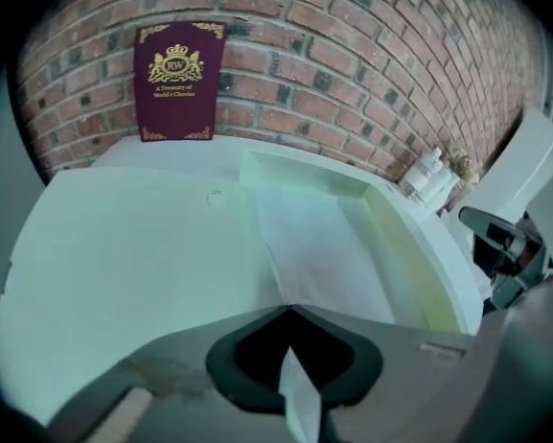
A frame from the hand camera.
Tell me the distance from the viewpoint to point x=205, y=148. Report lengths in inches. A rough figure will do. Looks like 9 inches.
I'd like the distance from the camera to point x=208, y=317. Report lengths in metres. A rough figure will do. It's 0.10 metres away.
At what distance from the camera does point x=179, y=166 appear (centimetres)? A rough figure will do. The camera is 19 centimetres from point x=179, y=166.
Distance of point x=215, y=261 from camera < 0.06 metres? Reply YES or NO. NO
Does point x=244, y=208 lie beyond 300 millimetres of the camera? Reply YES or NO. NO
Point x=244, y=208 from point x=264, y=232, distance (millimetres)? I'd say 36 millimetres.
